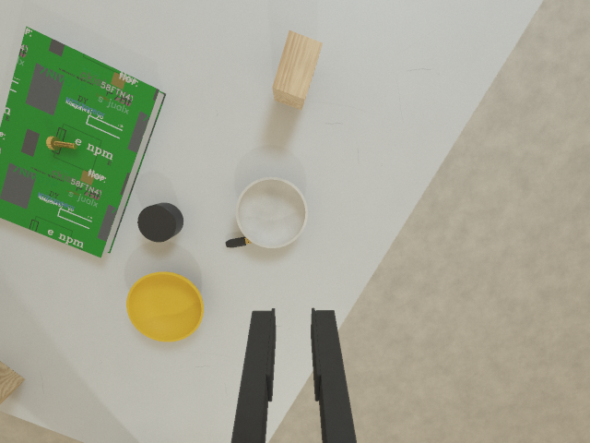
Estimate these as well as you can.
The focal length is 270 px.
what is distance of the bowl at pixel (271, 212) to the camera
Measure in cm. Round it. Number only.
34
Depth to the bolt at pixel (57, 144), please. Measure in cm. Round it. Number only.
29
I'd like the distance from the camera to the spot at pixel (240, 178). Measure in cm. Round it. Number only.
33
